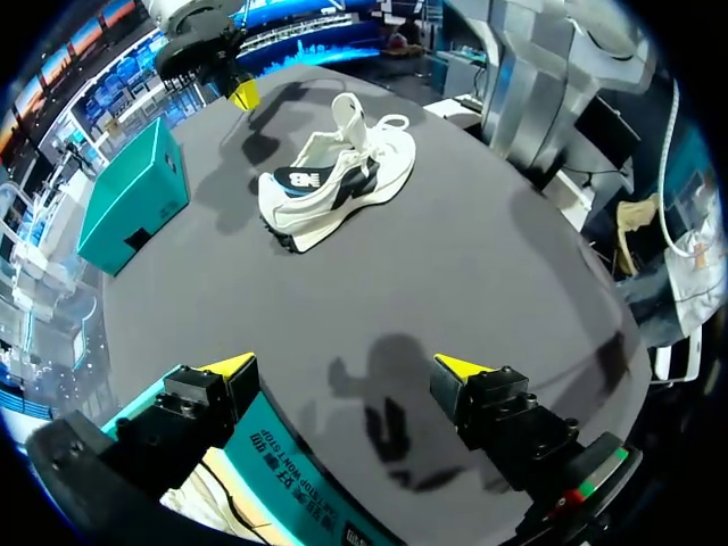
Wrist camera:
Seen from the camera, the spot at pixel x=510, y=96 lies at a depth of forty-five centimetres.
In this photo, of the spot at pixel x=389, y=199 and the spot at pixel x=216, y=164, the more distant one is the spot at pixel x=216, y=164.
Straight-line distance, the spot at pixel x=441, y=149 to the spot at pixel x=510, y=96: thirty-nine centimetres.
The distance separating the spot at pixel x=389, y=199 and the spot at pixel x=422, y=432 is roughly thirty-five centimetres.
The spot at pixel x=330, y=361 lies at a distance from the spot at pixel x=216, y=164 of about fifty-two centimetres.
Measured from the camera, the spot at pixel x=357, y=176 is thirty-one centimetres away.
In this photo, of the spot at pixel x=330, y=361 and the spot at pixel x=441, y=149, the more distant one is the spot at pixel x=441, y=149.
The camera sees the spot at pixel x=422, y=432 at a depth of twenty-four centimetres.
